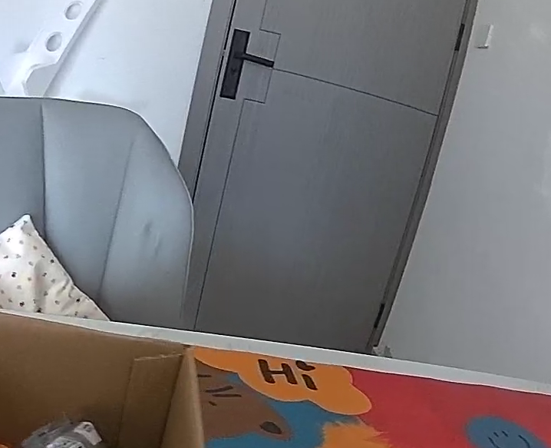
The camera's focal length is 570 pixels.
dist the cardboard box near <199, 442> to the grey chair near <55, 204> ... 73cm.
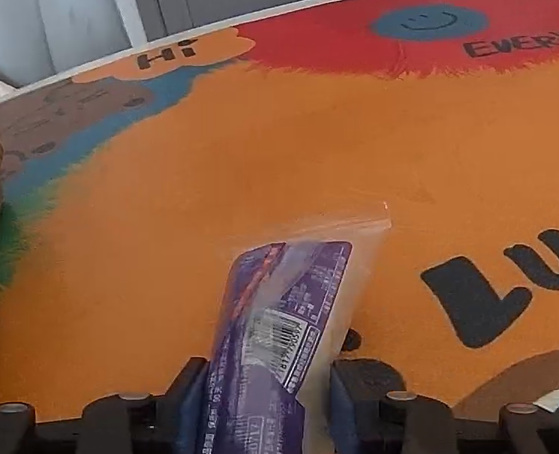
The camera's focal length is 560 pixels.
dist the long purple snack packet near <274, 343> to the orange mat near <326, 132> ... 18cm.
